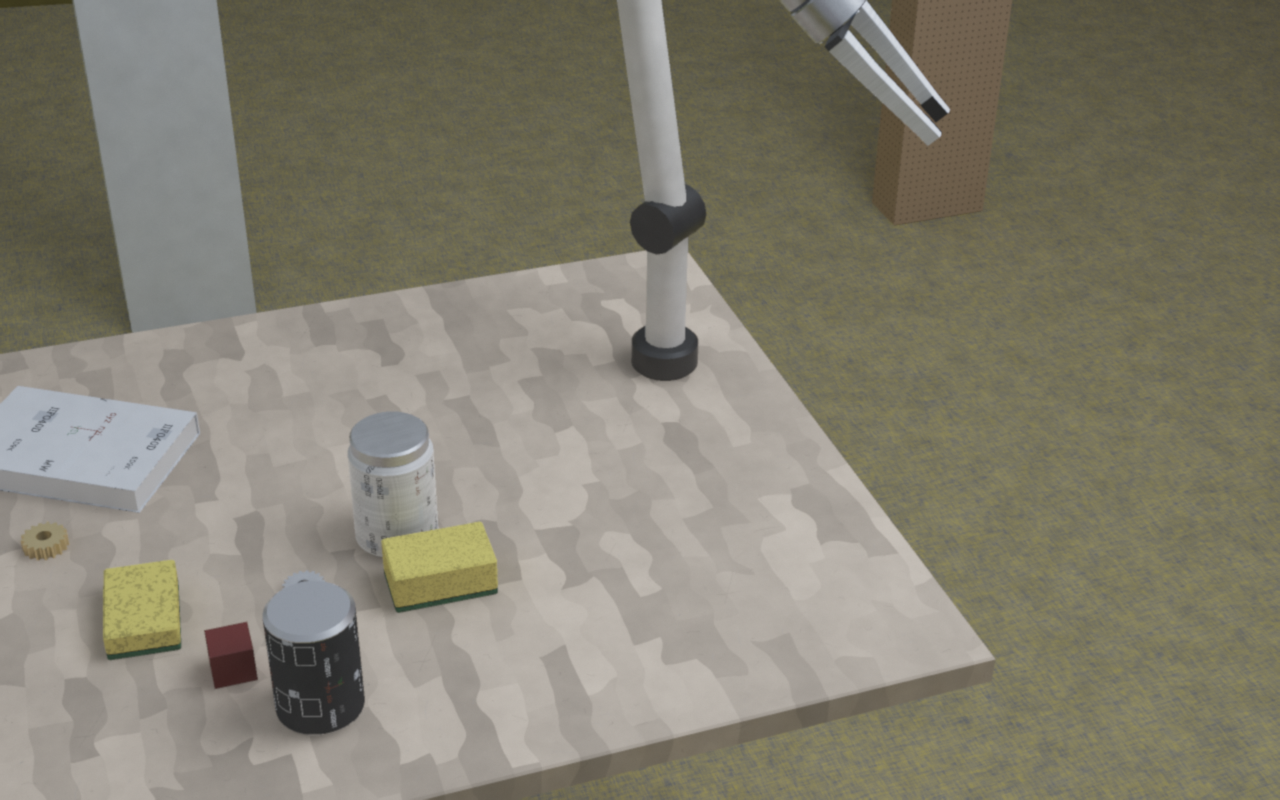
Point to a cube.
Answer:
(231, 655)

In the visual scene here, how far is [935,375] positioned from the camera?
3.224m

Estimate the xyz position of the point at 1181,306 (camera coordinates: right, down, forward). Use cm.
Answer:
(107.1, -18.5, 344.3)

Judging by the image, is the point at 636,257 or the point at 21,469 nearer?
the point at 21,469

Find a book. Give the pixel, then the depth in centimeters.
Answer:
(89, 447), 171.5 centimeters

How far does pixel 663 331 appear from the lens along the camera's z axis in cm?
185.4

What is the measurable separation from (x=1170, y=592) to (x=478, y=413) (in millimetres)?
1375

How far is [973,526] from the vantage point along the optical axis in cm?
285.3

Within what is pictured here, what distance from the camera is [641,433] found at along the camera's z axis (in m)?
1.794

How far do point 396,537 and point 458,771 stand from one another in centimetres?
26.3

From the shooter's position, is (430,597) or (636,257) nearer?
(430,597)

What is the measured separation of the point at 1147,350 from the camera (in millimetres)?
3307

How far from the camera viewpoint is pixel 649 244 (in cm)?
179.2

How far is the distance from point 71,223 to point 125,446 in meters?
2.102

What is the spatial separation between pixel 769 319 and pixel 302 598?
6.780 ft

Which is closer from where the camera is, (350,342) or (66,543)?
(66,543)

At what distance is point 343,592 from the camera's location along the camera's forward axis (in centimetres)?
141.3

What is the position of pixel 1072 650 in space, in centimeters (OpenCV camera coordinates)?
(64.8, 37.5, 260.8)

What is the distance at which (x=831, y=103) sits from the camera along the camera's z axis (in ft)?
13.816
